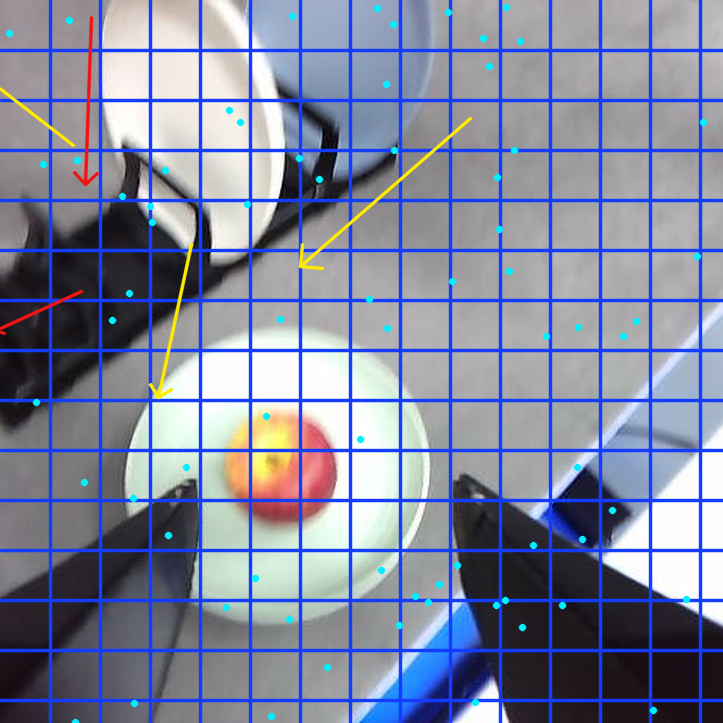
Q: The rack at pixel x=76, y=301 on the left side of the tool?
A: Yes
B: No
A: A
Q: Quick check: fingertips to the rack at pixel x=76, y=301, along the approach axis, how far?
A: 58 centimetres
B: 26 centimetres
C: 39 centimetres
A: C
